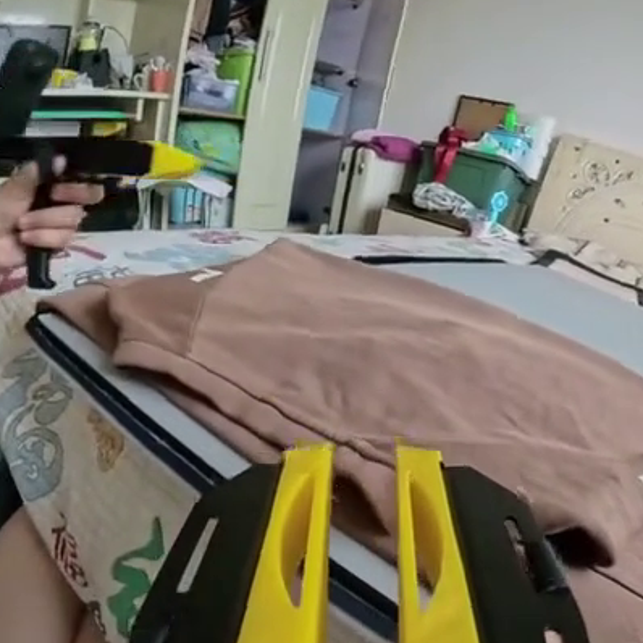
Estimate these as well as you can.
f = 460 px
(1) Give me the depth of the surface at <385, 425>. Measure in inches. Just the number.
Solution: 12.4
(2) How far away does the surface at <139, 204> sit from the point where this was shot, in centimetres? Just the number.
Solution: 250.8
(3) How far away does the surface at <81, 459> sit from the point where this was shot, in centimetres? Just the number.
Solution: 40.4
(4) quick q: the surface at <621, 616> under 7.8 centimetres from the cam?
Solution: no
